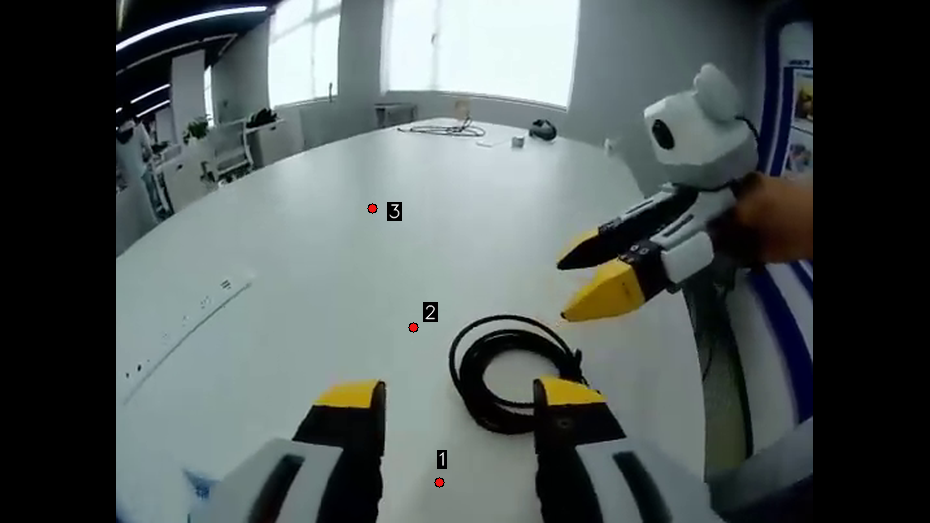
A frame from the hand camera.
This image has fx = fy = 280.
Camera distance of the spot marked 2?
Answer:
0.263 metres.
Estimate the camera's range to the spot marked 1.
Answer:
Estimated at 0.146 metres.
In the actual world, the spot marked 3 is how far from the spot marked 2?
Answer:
That's roughly 0.287 metres.
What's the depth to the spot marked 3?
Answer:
Around 0.469 metres.
